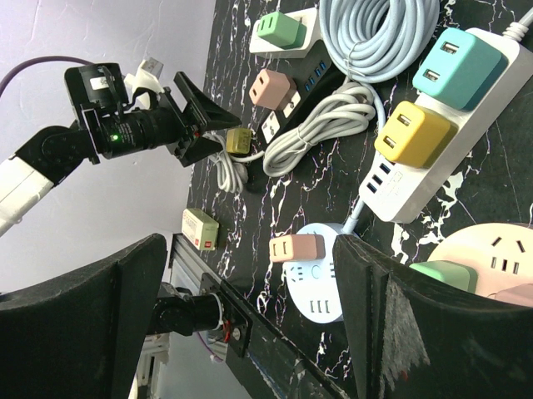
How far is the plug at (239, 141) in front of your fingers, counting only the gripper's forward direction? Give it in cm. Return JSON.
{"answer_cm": 34.1}

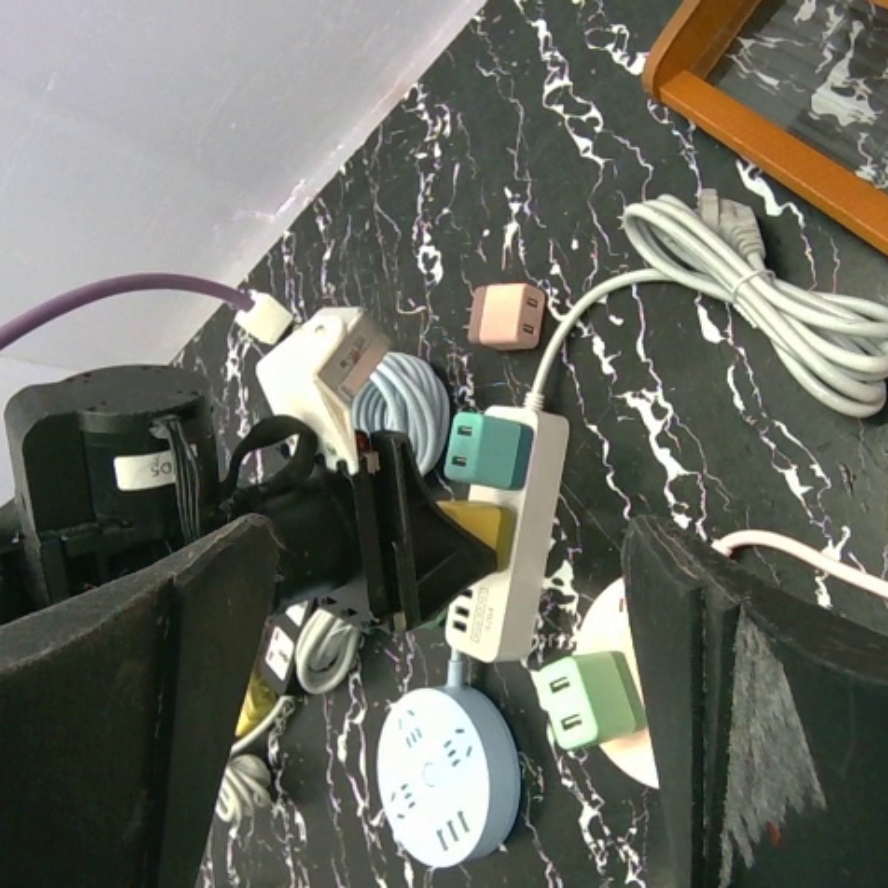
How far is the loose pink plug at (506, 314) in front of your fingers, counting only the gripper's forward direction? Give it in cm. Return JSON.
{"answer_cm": 29.4}

